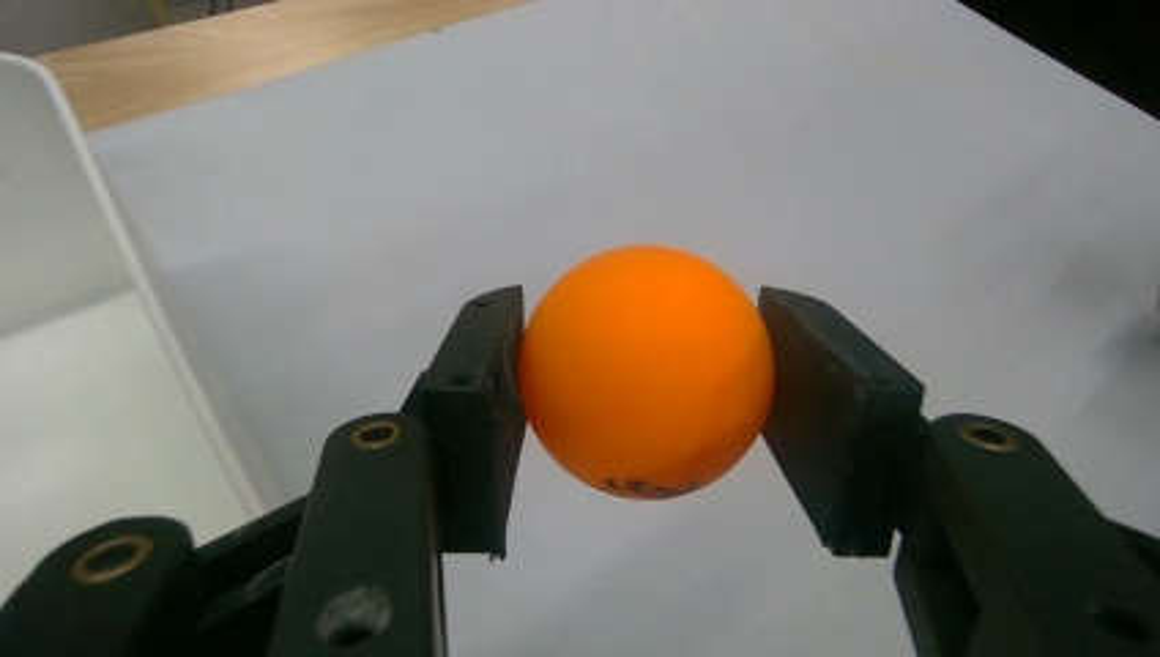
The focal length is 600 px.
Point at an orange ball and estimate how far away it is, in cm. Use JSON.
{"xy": [647, 354], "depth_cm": 8.2}
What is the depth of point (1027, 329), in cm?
30.2
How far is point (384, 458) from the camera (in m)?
0.067
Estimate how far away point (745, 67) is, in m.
0.390
